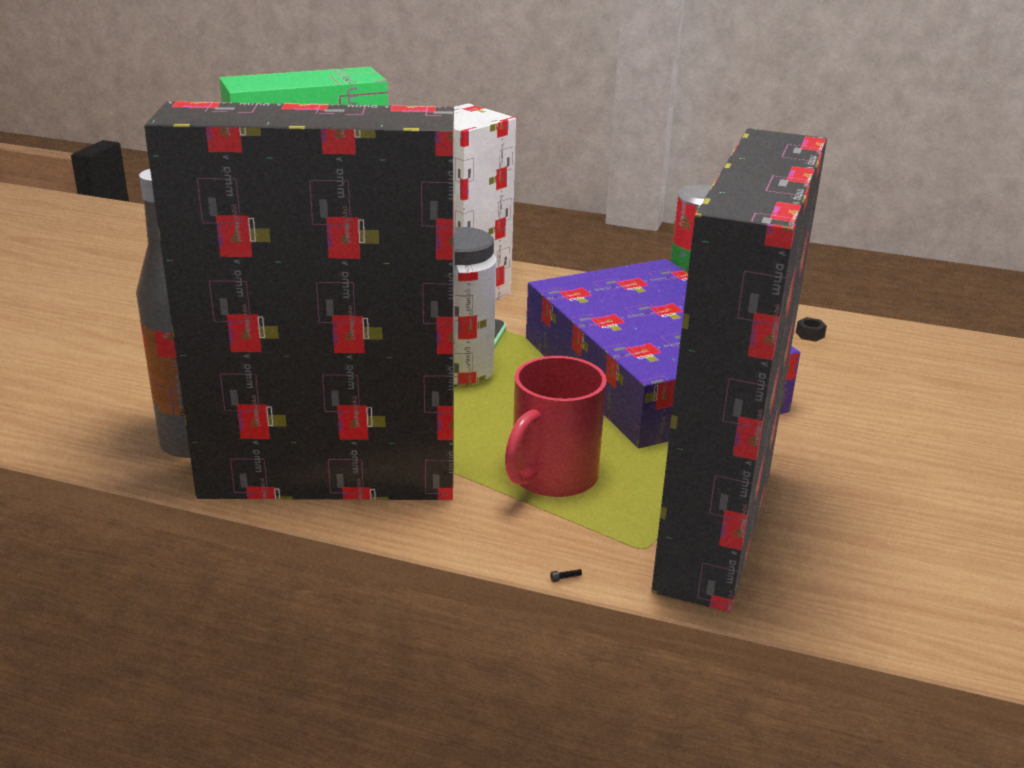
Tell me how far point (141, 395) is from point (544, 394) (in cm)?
36.9

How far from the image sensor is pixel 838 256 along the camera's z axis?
3.738 metres

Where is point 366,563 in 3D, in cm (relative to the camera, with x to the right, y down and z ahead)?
(-10.7, 13.2, 80.7)

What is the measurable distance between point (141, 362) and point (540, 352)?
0.379 meters

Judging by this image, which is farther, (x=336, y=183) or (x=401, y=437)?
(x=401, y=437)

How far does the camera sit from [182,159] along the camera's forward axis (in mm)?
716

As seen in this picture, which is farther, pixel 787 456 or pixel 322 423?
pixel 787 456

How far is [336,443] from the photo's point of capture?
82.7cm

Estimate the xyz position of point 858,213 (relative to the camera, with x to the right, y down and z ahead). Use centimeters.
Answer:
(118.1, -58.1, 374.5)

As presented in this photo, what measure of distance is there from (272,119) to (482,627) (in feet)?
4.967

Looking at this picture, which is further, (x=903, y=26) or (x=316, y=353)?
(x=903, y=26)

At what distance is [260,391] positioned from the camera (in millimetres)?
803

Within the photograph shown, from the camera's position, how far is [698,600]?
75.6cm

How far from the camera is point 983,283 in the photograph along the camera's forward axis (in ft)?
11.721

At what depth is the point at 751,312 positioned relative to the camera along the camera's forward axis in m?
0.645

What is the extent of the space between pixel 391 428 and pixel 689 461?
0.235 m

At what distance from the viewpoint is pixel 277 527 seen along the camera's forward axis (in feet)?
2.696

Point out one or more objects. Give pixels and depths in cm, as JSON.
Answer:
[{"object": "bolt", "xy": [565, 574], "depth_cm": 77.5}, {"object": "mug", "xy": [556, 426], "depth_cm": 83.3}]
